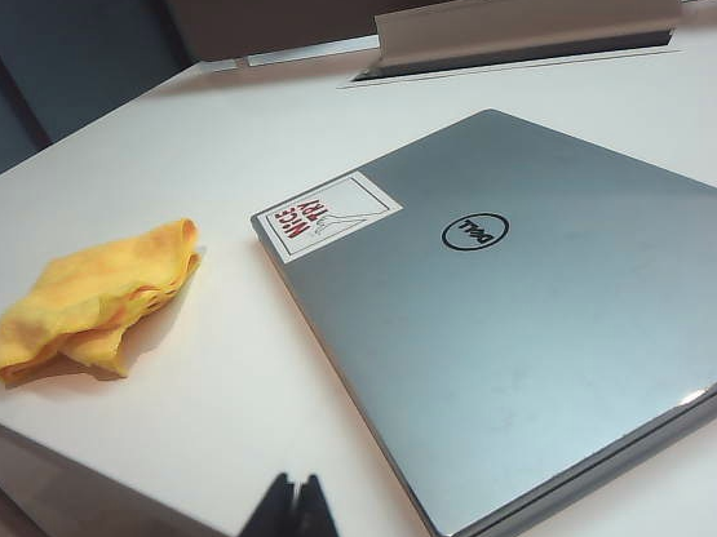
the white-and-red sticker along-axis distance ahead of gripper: 13.1 inches
